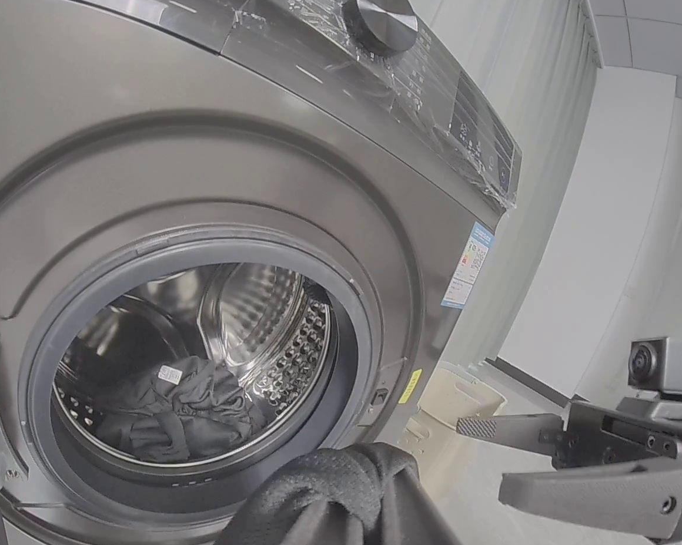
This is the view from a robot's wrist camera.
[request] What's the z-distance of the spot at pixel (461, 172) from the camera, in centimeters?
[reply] 29 centimeters
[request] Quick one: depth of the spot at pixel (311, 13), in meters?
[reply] 0.15 meters
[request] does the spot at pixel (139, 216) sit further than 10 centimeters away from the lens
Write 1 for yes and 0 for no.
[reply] 1
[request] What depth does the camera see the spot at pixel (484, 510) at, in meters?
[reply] 0.73 meters
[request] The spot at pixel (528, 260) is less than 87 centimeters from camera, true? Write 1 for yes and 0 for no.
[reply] 0
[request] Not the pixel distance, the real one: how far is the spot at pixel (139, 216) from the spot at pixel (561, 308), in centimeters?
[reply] 263 centimeters
